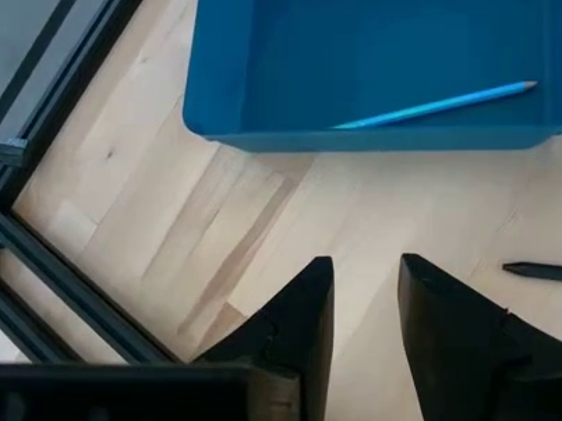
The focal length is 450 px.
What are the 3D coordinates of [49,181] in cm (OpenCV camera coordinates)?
(-21.9, -2.7, 44.3)

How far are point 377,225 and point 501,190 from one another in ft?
0.292

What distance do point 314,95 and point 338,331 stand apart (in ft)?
0.603

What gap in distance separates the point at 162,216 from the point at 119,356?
0.119 meters

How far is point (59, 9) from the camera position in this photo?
1738mm

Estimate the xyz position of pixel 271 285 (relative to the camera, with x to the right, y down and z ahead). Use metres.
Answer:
(-0.007, 0.057, 0.349)

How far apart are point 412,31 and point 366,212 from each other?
147mm

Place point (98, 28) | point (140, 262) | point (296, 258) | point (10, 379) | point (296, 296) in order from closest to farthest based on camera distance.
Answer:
1. point (10, 379)
2. point (296, 296)
3. point (296, 258)
4. point (140, 262)
5. point (98, 28)

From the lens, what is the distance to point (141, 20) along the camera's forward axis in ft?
1.434

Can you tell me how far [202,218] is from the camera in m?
0.379

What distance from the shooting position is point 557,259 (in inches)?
11.03

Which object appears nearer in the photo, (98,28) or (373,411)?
(373,411)

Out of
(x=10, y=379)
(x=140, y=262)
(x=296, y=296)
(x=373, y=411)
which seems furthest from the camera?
(x=140, y=262)

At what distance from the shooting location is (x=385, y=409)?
0.304 metres

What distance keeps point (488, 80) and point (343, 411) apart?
258 mm

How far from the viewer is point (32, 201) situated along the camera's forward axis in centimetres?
44.6

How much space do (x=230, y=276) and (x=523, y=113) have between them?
0.815ft

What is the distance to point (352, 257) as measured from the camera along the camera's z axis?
0.330m

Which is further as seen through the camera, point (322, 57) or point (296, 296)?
point (322, 57)

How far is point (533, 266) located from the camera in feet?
0.917

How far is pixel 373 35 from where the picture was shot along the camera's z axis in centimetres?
35.2

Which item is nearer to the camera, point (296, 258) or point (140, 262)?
point (296, 258)

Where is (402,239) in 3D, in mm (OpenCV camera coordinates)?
(87, 20, 319)
